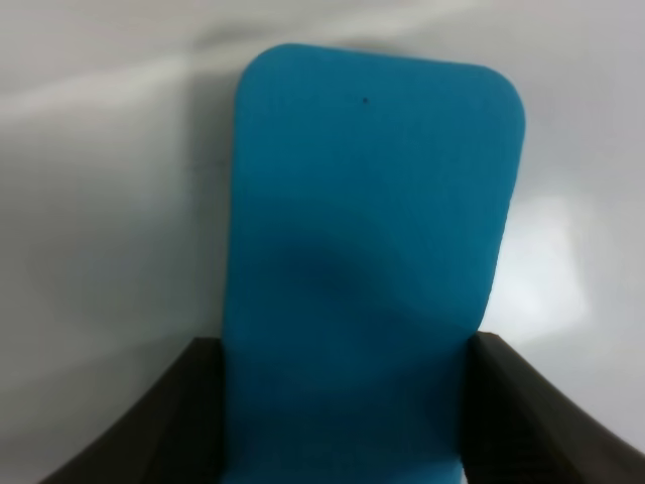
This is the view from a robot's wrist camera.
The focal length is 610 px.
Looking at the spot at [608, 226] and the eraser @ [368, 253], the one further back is the spot at [608, 226].
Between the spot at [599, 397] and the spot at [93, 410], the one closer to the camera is the spot at [93, 410].
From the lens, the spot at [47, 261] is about 11.2cm away.
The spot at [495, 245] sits 10.7cm from the camera.
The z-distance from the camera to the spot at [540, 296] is 13.3cm.
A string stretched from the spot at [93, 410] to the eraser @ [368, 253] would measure 6.1cm.
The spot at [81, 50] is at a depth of 11.0cm.
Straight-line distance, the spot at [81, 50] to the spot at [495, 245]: 8.0cm.
